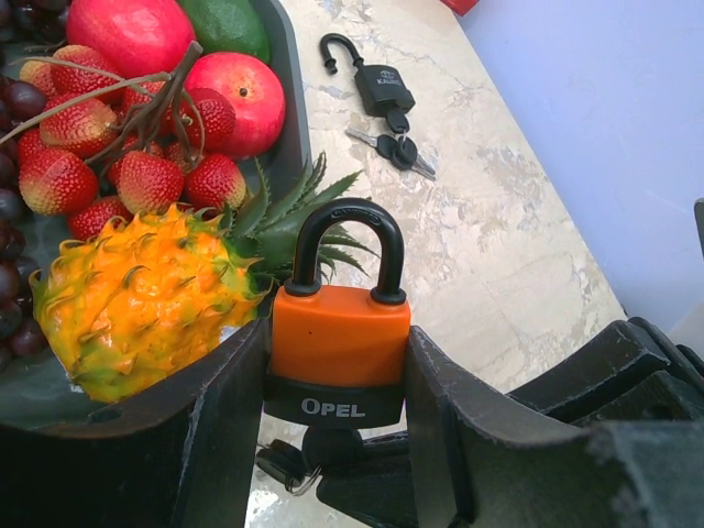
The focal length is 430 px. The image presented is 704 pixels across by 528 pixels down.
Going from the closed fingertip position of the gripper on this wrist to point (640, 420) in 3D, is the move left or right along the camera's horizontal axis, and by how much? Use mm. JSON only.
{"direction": "right", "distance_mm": 87}

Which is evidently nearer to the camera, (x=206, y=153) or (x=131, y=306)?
(x=131, y=306)

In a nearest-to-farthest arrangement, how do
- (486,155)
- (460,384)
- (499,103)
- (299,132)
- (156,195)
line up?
1. (460,384)
2. (156,195)
3. (299,132)
4. (486,155)
5. (499,103)

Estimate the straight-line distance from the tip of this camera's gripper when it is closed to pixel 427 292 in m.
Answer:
0.28

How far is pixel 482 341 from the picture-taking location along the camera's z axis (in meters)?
0.43

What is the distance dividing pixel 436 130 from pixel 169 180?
0.35 meters

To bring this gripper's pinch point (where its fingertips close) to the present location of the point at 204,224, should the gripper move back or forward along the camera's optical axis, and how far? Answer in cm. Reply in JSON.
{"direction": "forward", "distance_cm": 8.4}

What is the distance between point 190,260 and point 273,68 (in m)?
0.22

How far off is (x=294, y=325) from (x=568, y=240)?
54.6 centimetres

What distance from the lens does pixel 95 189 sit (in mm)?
249

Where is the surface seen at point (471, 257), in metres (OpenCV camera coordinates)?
(0.122, -0.010, 0.467)

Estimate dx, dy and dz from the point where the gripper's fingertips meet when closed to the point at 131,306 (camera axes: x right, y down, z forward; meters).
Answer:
(-0.094, -0.007, 0.043)

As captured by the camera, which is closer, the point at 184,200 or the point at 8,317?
the point at 8,317

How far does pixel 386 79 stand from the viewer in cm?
45.1

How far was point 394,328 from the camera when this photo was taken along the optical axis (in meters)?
0.13

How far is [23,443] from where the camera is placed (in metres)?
0.03

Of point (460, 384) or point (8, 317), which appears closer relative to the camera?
point (460, 384)

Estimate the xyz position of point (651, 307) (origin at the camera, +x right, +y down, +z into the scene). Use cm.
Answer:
(41.8, 5.7, 60.6)

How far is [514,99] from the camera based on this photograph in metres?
0.65

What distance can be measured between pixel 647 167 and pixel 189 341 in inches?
23.52

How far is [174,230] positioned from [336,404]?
0.451 feet

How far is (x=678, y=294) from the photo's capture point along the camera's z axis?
22.74 inches

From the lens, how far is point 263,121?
30.5 centimetres

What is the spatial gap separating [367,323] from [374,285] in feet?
0.87

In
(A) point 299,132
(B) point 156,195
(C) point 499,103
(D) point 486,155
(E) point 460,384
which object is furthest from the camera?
(C) point 499,103

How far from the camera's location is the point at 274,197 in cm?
33.8

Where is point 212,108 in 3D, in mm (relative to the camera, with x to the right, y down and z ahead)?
(-87, -95, 254)
